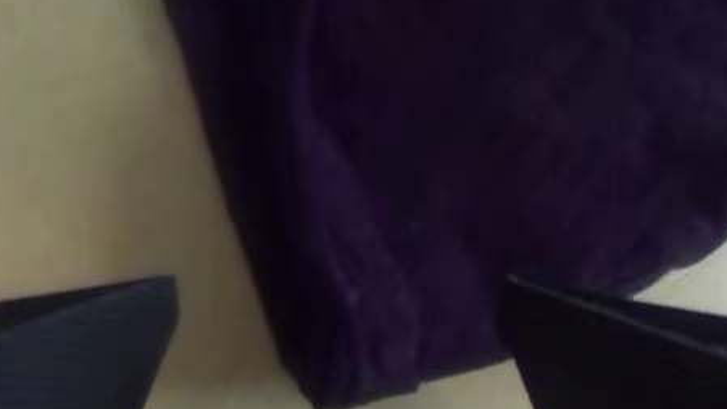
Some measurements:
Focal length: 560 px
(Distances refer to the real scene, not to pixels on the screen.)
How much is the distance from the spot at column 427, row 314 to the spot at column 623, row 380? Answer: 88 mm
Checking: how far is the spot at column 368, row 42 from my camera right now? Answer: 179 mm
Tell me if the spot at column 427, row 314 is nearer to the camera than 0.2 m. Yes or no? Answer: yes
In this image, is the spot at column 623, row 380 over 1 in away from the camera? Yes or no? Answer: yes
